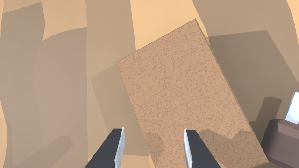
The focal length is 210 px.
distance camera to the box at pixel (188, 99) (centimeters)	11.9
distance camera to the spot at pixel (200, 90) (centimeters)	11.7
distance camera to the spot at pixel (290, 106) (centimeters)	12.0
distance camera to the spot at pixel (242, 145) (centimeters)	10.7
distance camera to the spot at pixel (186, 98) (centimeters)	11.9
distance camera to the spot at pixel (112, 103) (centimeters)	17.6
